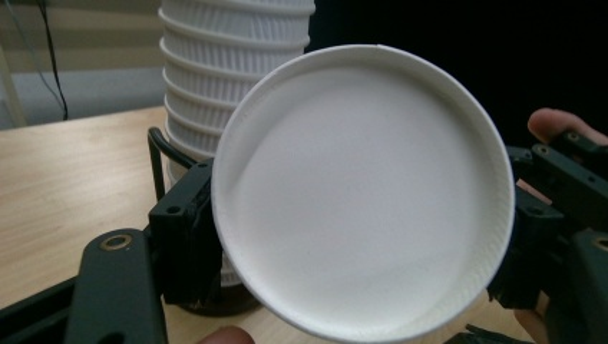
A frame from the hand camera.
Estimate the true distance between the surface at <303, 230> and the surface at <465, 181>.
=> ~0.042 m
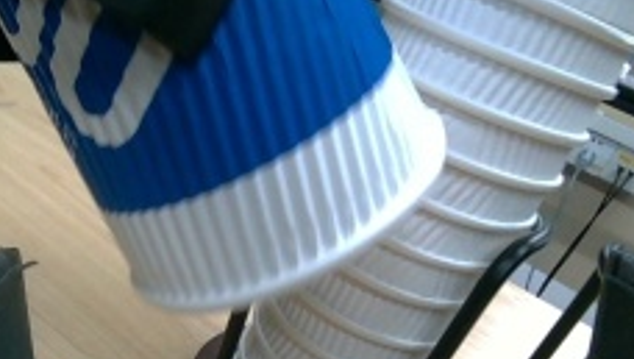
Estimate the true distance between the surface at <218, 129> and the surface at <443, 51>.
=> ~0.099 m
